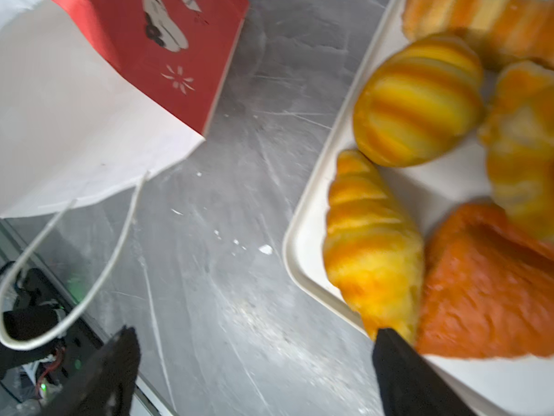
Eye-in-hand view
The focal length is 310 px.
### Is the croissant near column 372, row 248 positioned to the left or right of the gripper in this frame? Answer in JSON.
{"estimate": "right"}

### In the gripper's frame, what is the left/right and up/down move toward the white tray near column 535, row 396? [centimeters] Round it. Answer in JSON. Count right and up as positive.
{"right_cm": 19, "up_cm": -14}

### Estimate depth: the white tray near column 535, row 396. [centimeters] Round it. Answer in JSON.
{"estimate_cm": 21}

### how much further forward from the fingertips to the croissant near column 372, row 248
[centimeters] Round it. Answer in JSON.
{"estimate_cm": 10}

